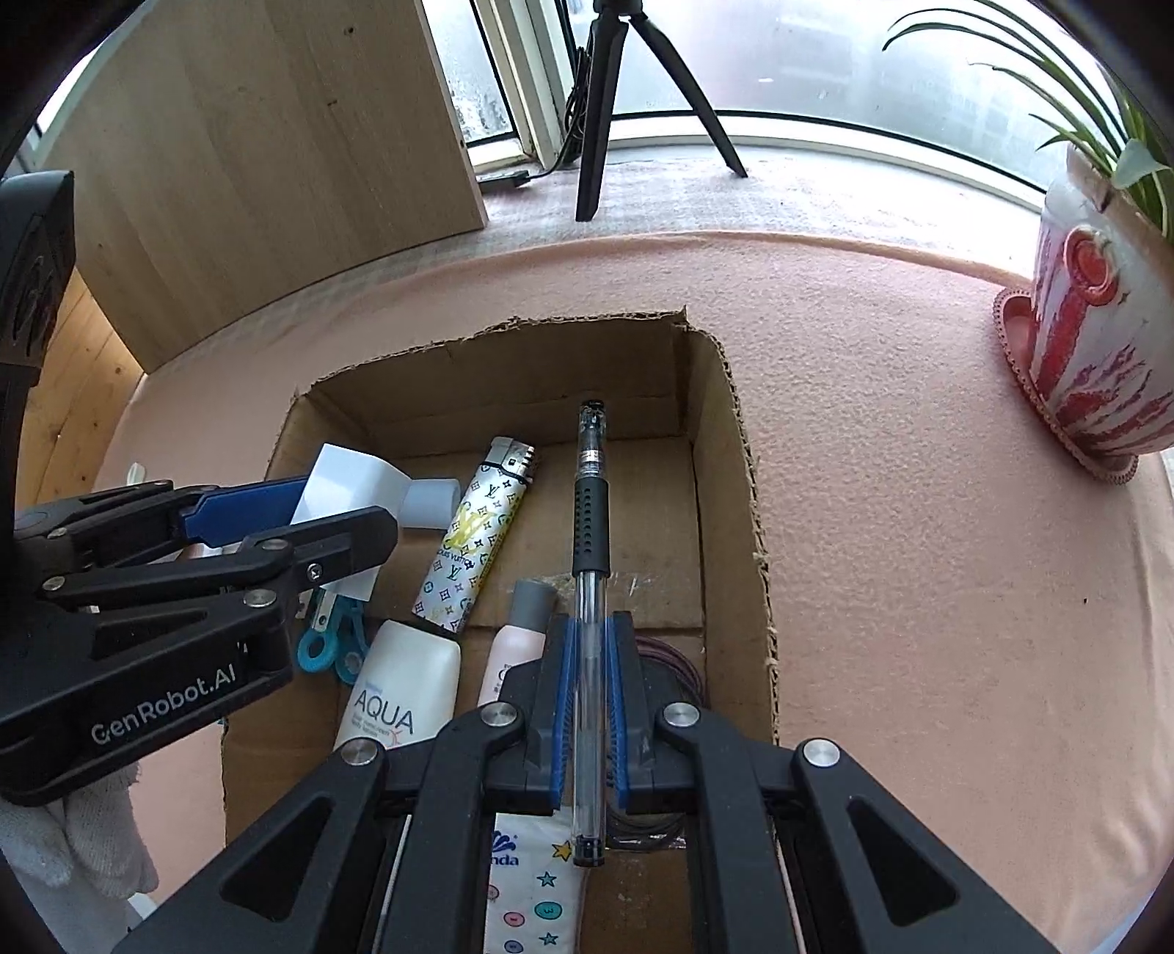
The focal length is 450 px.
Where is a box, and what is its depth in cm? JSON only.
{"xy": [734, 470], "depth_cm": 12.0}
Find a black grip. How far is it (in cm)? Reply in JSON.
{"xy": [591, 529], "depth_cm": 12.3}
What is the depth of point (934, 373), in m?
0.182
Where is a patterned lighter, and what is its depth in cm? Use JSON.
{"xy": [478, 544], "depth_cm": 16.6}
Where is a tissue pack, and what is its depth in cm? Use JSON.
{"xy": [536, 889], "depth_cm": 9.9}
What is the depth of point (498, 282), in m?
0.261
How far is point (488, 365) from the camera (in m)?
0.159
